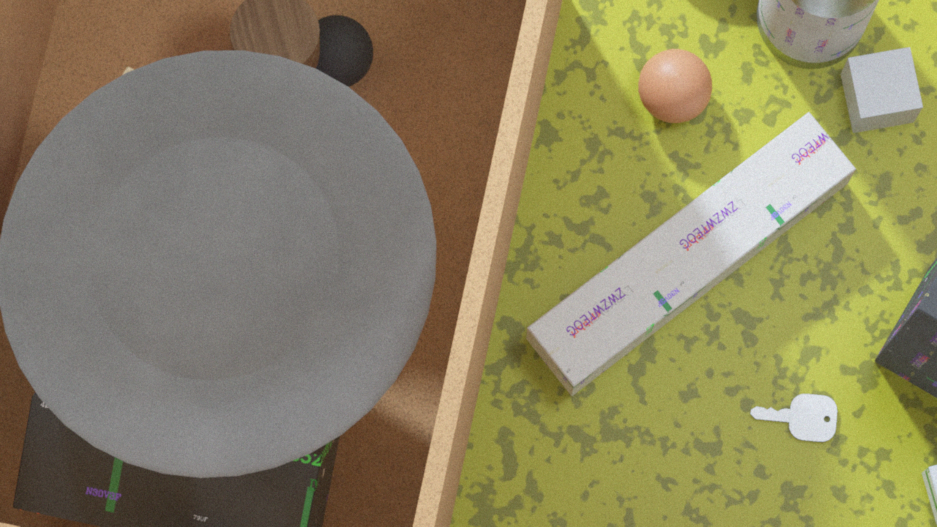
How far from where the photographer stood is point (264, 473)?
154.4 centimetres

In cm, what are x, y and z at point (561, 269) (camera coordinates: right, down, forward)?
(5.4, 0.4, 167.4)

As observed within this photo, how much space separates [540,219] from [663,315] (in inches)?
3.97

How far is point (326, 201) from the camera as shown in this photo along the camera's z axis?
148.5 cm

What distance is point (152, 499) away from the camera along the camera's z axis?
1551 millimetres

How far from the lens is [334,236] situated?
1.491 metres

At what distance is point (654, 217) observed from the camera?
1.680 meters

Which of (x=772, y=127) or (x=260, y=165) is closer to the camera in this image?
(x=260, y=165)

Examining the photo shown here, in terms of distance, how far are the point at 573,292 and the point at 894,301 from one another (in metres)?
0.190

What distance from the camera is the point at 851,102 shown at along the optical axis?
5.493 ft

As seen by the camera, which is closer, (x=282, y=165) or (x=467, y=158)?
(x=282, y=165)

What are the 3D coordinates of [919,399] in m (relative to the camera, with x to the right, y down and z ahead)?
(0.258, 0.078, 1.658)

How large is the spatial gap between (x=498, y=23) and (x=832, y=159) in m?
0.213

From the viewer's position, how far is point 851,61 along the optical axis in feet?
5.445

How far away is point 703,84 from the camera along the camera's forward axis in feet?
5.439

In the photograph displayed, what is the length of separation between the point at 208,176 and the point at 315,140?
0.186 ft
